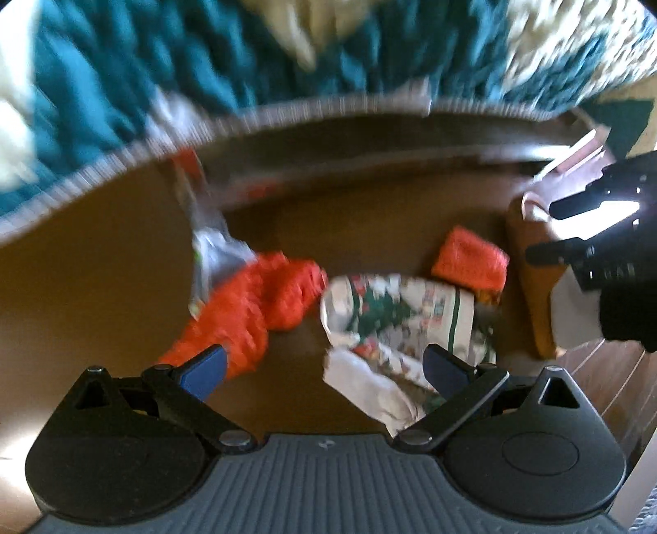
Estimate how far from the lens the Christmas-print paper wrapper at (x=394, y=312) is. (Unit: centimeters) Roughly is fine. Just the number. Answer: 32
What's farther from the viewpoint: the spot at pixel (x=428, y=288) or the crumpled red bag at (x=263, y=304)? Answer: spot at pixel (x=428, y=288)
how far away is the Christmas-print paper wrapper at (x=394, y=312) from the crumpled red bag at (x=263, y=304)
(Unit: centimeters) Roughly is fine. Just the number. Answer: 14
